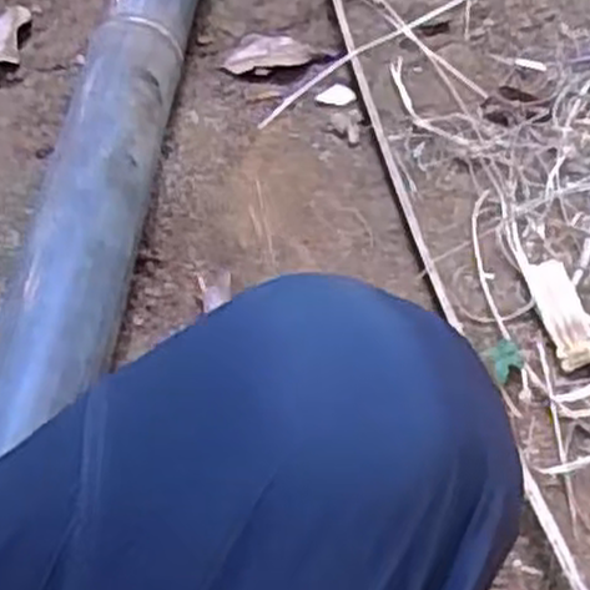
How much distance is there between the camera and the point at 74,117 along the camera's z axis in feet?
2.722

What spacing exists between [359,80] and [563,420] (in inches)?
15.07

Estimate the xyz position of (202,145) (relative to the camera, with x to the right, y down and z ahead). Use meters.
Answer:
(-0.085, -0.140, 0.922)

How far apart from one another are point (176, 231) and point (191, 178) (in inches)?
2.21

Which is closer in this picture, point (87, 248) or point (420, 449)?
point (420, 449)

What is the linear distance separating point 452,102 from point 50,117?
1.275 feet

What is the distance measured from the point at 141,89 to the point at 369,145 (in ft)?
0.681

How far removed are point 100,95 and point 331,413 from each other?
1.952ft

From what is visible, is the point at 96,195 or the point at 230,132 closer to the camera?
the point at 96,195

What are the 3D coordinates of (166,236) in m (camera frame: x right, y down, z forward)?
(-0.112, -0.053, 0.881)

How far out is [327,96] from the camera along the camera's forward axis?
0.927 metres

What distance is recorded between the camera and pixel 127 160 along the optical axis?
32.68 inches

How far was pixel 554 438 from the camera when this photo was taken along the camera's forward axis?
0.718m

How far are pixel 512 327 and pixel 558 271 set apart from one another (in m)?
0.058

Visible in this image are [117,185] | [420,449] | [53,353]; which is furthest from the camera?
[117,185]

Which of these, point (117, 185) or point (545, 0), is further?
point (545, 0)

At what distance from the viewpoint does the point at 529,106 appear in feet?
2.848

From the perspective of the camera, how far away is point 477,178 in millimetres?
850

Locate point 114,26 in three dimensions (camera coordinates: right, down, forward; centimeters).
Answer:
(-16.4, -24.4, 89.6)

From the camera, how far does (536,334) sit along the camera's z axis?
76.1cm

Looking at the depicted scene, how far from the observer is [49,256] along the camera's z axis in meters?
0.759

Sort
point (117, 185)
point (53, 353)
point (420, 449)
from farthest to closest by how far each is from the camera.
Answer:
point (117, 185)
point (53, 353)
point (420, 449)

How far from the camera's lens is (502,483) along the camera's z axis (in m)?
0.321
